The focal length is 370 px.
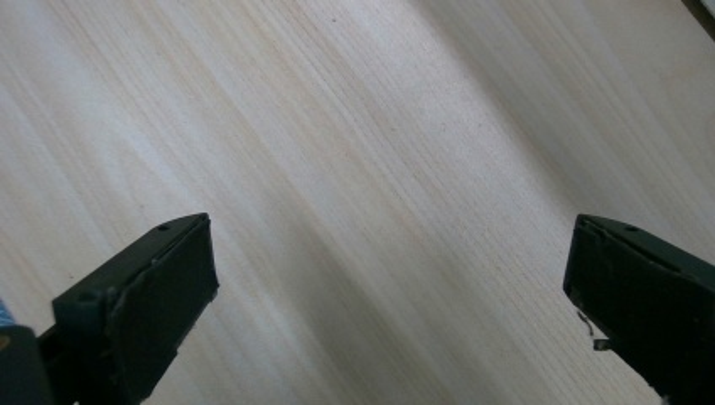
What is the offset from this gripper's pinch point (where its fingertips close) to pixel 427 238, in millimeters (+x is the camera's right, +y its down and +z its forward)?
(16, 4, 18)

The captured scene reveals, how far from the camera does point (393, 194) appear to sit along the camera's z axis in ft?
0.43

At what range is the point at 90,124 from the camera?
0.13 metres

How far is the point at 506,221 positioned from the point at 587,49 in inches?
2.81

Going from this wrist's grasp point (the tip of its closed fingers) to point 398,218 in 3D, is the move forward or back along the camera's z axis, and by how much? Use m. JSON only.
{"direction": "forward", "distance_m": 0.019}

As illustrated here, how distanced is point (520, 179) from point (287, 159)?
8.4cm

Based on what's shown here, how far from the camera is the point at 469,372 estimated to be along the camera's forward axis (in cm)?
12.8

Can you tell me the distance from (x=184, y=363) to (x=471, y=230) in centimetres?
11.2

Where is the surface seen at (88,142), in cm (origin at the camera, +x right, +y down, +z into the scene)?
(-9.8, -2.2, 13.3)

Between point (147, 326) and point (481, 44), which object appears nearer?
point (147, 326)

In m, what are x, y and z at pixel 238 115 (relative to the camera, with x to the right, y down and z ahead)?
(-0.043, -0.032, 0.134)

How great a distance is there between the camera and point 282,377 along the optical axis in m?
0.13

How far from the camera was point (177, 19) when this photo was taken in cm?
13.6

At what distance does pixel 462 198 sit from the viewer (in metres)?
0.13

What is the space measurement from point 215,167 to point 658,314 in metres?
0.13

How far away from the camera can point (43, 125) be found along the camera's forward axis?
0.13 metres

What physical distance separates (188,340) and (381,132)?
3.98 inches

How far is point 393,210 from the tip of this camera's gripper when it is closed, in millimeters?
20

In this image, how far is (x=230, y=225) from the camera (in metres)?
0.13

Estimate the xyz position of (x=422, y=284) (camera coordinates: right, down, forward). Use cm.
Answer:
(2.4, 2.9, 13.0)

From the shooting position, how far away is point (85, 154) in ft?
0.44

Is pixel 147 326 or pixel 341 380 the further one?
pixel 341 380

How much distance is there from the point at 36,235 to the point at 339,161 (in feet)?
0.37

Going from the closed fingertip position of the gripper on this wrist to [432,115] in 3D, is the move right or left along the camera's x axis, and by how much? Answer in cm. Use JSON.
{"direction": "right", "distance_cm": 1.9}

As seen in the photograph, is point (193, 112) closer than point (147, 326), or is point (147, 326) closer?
point (147, 326)
